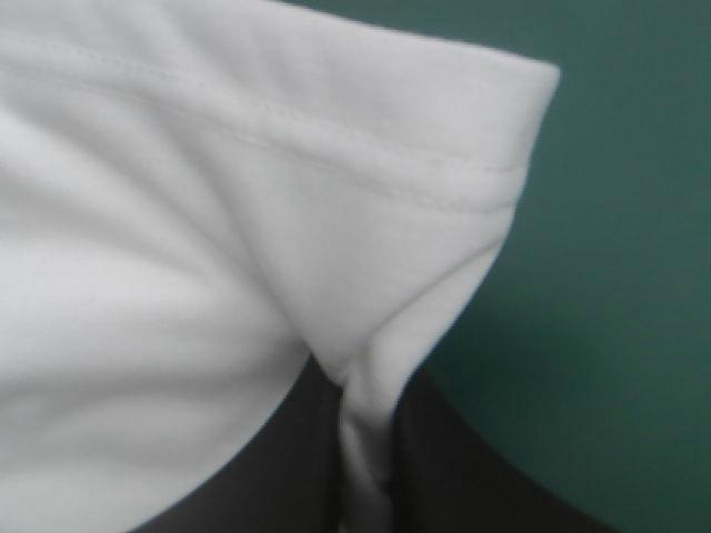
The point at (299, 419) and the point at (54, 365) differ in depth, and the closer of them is the point at (299, 419).
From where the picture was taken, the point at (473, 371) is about 16 centimeters away.
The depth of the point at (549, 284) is 16 centimeters.
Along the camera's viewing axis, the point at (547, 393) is 16 centimeters out.
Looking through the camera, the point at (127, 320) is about 15 centimeters away.
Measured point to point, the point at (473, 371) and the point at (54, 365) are 12 centimeters apart.
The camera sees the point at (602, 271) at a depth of 16 centimeters.
